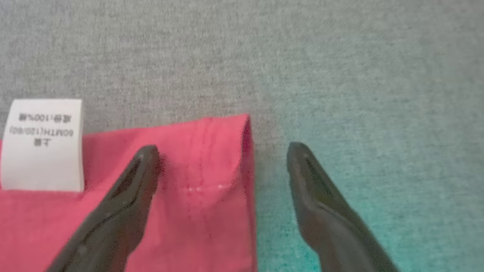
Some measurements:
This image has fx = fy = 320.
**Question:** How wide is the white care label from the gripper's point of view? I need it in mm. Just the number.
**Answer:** 27

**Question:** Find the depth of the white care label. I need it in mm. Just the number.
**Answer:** 105

